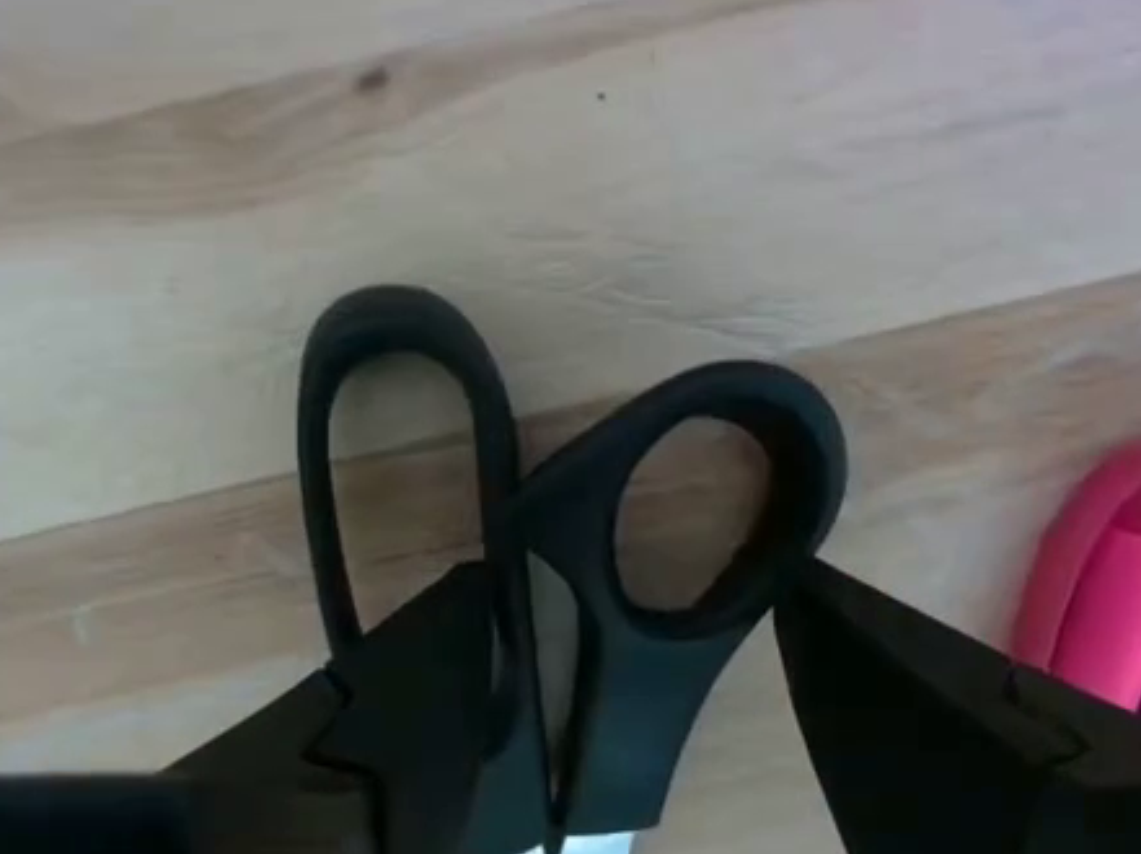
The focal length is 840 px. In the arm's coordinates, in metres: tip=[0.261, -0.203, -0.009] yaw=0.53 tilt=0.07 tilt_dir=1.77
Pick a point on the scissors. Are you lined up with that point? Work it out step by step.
Scissors: pixel (560, 518)
Where the gripper would land: (630, 584)
Gap right in the picture: about -0.009 m
Gap up in the picture: about 0.012 m
Picture right, in the arm's axes = (cos(yaw), sin(yaw)) = (cos(0.53), sin(0.53)) = (0.863, 0.506)
Picture up, in the arm's axes = (-sin(yaw), cos(yaw)) = (-0.506, 0.863)
Move = gap right * picture right + gap up * picture up = -0.009 * (0.863, 0.506) + 0.012 * (-0.506, 0.863) = (-0.014, 0.006) m
Target = tip + move = (0.261, -0.203) + (-0.014, 0.006) = (0.247, -0.197) m
Distance to move = sqrt((-0.014)^2 + 0.006^2) = 0.015 m
Lined up (within 0.02 m)? 0.015 < 0.02, so yes
